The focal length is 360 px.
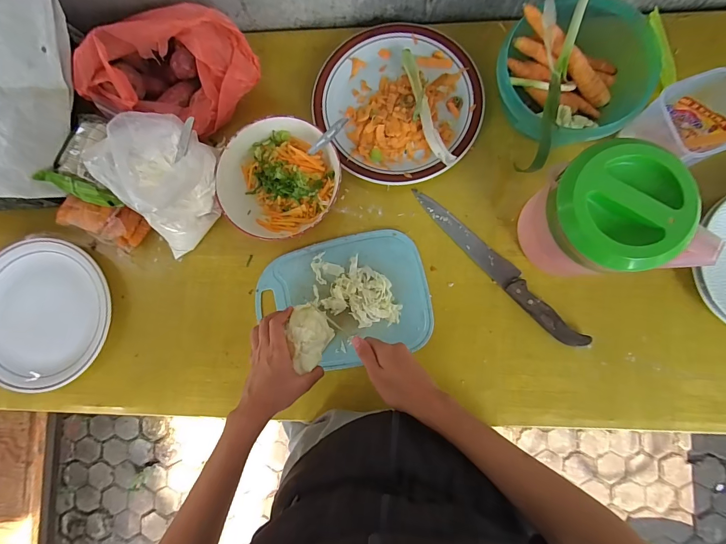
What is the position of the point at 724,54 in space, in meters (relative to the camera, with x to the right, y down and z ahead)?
(0.545, -0.327, 0.549)

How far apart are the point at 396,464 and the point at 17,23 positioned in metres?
0.682

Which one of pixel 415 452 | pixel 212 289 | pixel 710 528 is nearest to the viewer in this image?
pixel 415 452

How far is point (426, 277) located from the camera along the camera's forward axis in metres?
0.517

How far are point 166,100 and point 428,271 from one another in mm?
459

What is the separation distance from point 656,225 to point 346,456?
0.392 m

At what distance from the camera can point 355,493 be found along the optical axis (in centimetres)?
28.9

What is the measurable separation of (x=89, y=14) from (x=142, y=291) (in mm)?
431

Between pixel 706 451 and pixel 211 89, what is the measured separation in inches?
71.85

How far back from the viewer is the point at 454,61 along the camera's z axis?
532 millimetres

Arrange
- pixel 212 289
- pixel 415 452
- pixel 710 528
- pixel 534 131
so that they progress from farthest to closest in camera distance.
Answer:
pixel 710 528
pixel 212 289
pixel 534 131
pixel 415 452

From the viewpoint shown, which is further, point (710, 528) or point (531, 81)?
point (710, 528)

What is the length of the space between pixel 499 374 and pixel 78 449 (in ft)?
5.317

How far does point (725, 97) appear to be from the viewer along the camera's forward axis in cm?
43.2

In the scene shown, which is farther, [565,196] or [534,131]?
[534,131]

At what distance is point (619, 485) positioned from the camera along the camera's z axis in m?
1.243

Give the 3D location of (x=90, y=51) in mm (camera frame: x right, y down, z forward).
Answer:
(-358, -289, 471)

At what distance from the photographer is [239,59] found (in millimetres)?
499

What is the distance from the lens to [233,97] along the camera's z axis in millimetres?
523

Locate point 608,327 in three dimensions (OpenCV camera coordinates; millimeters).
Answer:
(337, 77, 494)

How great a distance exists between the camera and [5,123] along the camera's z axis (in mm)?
468

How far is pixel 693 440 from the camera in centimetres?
125.1

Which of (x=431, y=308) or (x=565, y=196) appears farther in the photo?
(x=431, y=308)
